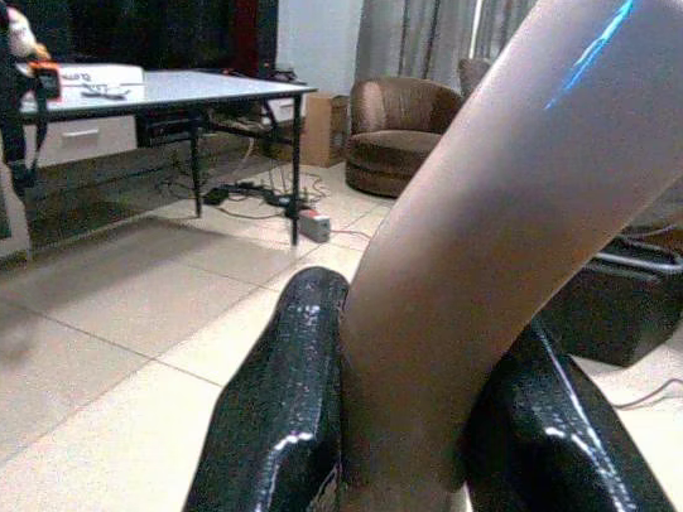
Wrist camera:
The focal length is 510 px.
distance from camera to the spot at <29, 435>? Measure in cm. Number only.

103.0

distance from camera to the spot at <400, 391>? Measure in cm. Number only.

6.6

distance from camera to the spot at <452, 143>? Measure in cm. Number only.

6.3

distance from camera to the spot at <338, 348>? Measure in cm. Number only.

7.1

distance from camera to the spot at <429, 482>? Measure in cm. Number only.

7.4

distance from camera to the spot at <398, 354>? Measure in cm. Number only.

6.4

